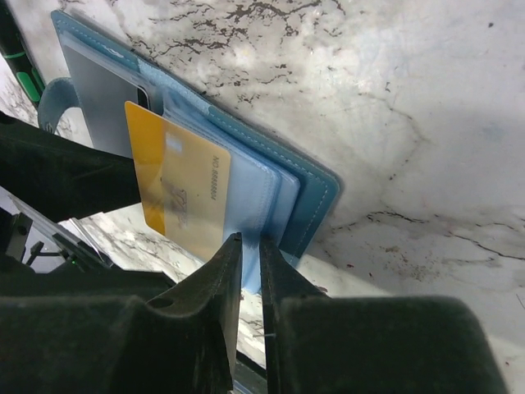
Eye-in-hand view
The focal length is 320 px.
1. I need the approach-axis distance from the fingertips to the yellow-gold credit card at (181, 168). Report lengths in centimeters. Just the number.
2.3
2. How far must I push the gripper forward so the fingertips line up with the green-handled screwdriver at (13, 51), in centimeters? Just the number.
12.4
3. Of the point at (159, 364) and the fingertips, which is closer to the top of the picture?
The fingertips.
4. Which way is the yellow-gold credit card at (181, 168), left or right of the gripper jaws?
left
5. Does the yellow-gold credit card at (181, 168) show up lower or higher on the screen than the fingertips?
Higher.
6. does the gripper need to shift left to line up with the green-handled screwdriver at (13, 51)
Yep.
